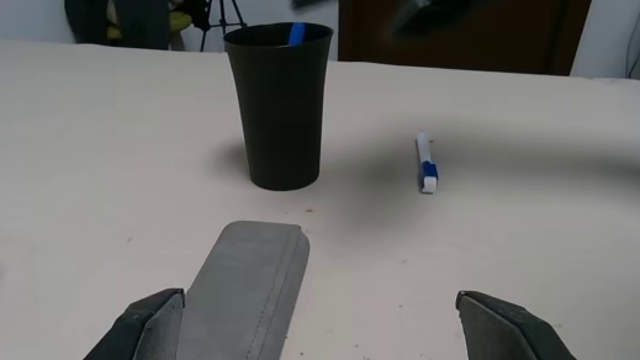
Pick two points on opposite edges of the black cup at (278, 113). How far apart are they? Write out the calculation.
True span ≈ 13.2 cm
Endpoints: (278, 22), (278, 190)
Span in pixels = 190 − 22 = 168 px
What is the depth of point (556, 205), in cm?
34.8
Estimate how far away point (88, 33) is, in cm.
159.2
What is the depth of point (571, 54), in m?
1.972
